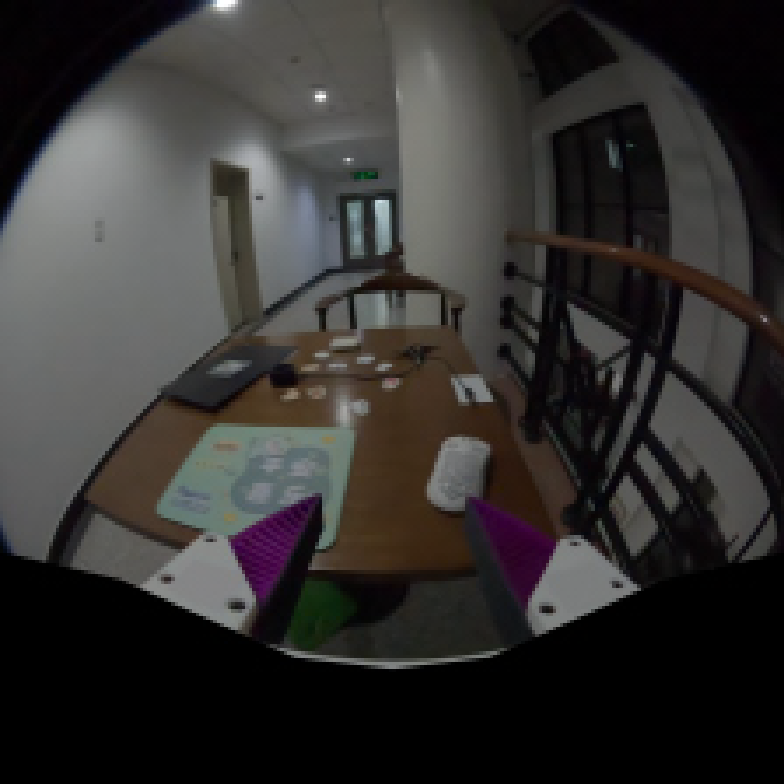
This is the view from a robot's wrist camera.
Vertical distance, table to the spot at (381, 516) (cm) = 0.0
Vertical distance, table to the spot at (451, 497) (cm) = 2.0
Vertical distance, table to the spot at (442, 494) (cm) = 2.0
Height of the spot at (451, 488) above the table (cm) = 2.5
